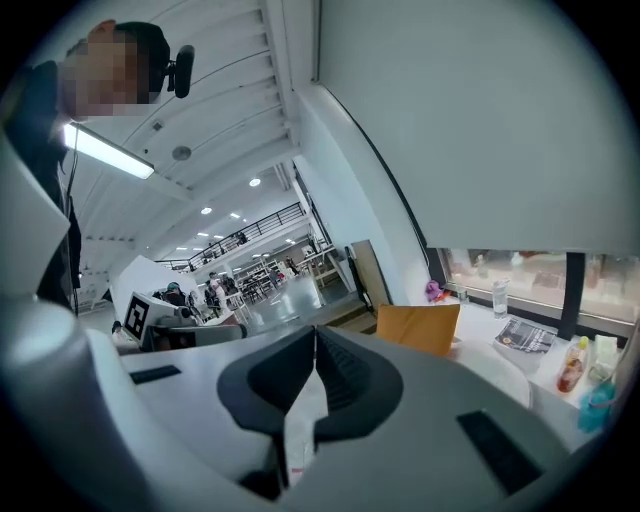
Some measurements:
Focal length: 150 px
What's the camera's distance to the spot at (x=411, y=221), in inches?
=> The estimated depth of the spot at (x=411, y=221) from the camera is 39.7 in.
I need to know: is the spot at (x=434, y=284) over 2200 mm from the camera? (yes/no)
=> no
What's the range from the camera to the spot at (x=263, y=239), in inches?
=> The distance between the lens and the spot at (x=263, y=239) is 135.9 in.
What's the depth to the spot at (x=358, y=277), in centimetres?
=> From the viewpoint of this photo, the spot at (x=358, y=277) is 212.1 cm away.
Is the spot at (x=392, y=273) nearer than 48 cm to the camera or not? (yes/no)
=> no
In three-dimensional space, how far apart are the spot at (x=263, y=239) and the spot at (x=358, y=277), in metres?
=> distance from the spot at (x=263, y=239) to the spot at (x=358, y=277) is roughly 2.391 m
